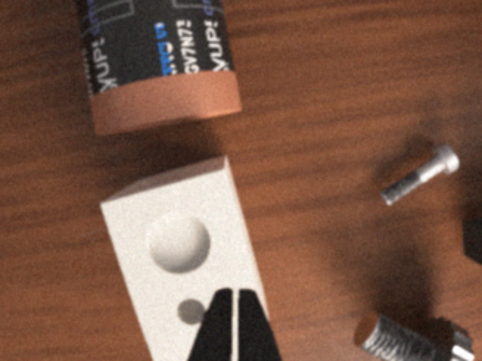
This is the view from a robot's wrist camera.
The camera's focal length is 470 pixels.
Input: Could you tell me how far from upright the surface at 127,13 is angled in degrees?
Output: 81 deg
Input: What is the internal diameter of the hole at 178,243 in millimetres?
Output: 21 mm
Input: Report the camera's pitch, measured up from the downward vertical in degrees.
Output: 7 deg
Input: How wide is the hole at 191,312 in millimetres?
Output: 10 mm
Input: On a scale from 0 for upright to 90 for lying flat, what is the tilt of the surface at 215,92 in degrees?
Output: 44 deg
